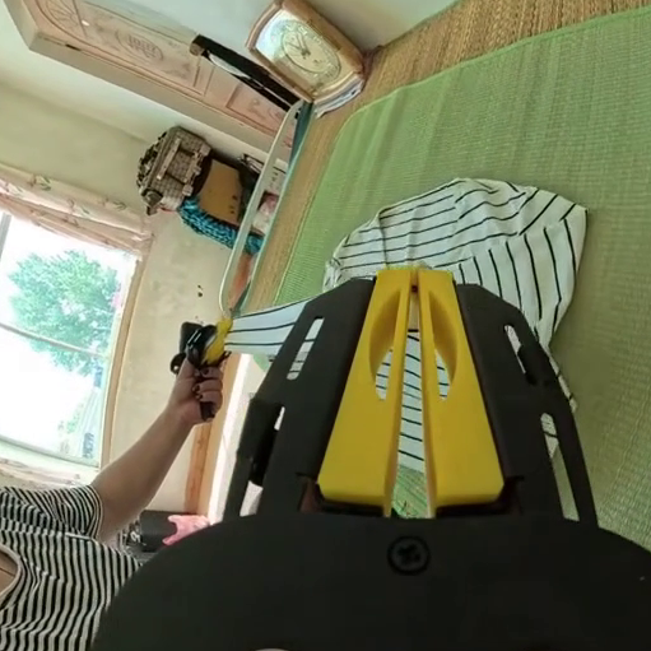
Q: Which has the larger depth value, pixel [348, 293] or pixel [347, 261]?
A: pixel [347, 261]
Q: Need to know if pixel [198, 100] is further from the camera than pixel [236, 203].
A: nope
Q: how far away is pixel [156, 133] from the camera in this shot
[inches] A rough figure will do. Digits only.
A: 94
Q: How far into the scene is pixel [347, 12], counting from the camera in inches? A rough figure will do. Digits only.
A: 29
